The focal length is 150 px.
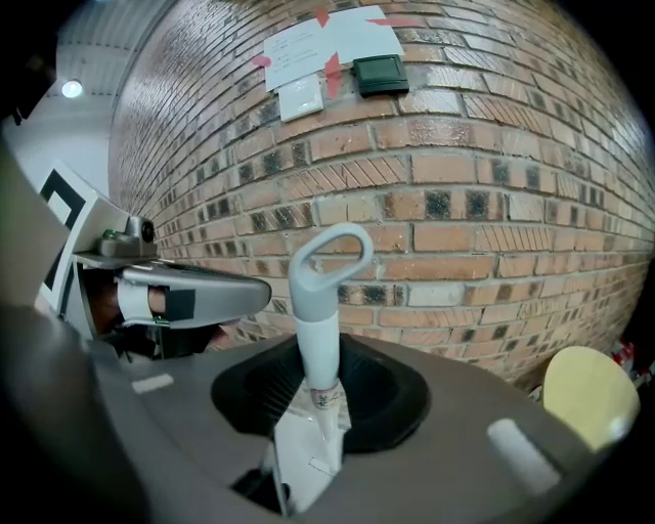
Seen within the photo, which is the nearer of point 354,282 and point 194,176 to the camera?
point 354,282

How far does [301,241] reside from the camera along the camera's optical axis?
33.3 cm

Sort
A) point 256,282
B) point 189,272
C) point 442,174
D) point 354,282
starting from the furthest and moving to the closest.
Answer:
point 354,282, point 442,174, point 256,282, point 189,272

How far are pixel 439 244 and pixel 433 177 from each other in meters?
0.118

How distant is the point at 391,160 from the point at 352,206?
0.106 metres

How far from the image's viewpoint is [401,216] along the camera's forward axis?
25.3 centimetres

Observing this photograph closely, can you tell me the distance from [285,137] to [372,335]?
49.4cm

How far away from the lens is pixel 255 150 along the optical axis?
0.290 metres

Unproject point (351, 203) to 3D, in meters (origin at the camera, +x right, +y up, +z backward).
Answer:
(0.045, 0.104, -0.273)

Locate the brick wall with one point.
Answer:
(491, 206)

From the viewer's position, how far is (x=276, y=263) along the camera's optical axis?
0.376 meters

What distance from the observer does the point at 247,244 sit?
38.7 cm

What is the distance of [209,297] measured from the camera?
0.081 meters

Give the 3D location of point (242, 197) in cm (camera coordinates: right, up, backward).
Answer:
(-21.1, 15.6, -34.2)

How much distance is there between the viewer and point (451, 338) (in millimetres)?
295

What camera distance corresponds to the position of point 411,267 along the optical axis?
276mm

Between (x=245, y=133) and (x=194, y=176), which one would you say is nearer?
(x=245, y=133)

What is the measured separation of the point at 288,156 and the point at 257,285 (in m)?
0.285
